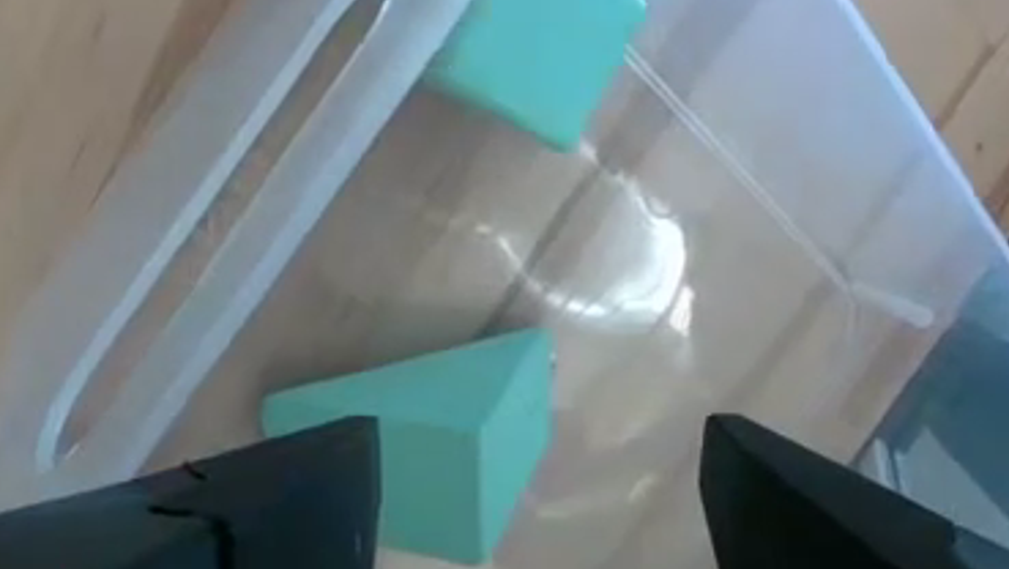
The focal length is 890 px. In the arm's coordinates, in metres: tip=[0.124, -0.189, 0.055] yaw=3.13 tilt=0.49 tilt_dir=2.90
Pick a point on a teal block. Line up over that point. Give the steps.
Teal block: pixel (427, 392)
Going straight down, the gripper lands at: (354, 277)
Error right in the image ≈ 0.007 m
Error up in the image ≈ -0.019 m
Image right, in the arm's axes = (cos(yaw), sin(yaw)) = (cos(3.13), sin(3.13)) = (-1.000, 0.012)
Image up, in the arm's axes = (-sin(yaw), cos(yaw)) = (-0.012, -1.000)
Move = error right × image right + error up × image up = 0.007 × (-1.000, 0.012) + (-0.019) × (-0.012, -1.000) = (-0.007, 0.019) m
Target = tip + move = (0.124, -0.189) + (-0.007, 0.019) = (0.117, -0.170) m
Length of the move = √((-0.007)² + 0.019²) = 0.02025 m
Lined up to begin with (within 0.02 m)? 0.02025 ≥ 0.02, so no
